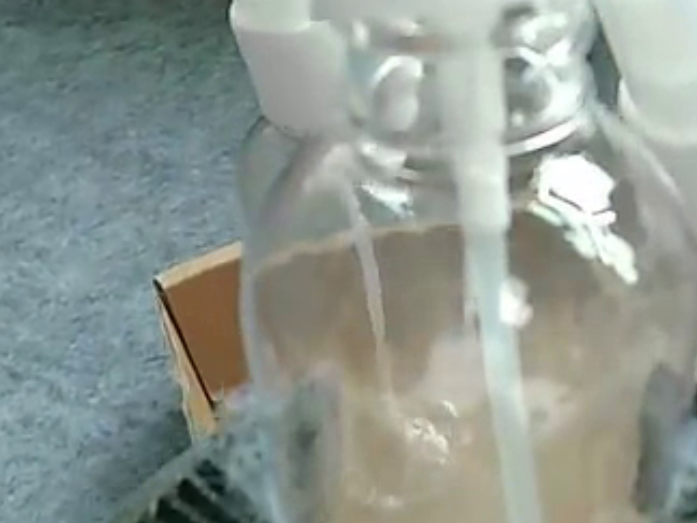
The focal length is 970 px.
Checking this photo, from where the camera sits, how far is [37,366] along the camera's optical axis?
0.284 metres

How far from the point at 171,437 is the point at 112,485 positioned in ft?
0.061

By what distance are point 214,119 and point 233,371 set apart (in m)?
0.140

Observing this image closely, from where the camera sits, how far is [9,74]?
414 millimetres

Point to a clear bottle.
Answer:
[463,304]

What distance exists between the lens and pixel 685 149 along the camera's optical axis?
0.374 ft

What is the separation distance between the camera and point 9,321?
30.0cm

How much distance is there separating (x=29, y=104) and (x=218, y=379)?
0.194 meters

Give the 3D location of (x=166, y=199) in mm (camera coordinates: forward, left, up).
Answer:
(333, 62, 21)

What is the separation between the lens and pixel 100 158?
14.07 inches

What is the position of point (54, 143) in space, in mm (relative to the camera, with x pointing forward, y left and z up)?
(369, 110, 45)

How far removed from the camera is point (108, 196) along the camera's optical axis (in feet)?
1.113

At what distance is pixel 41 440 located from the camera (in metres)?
0.263

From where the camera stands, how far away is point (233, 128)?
0.358 metres

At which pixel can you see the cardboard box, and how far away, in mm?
(190, 349), 242 mm
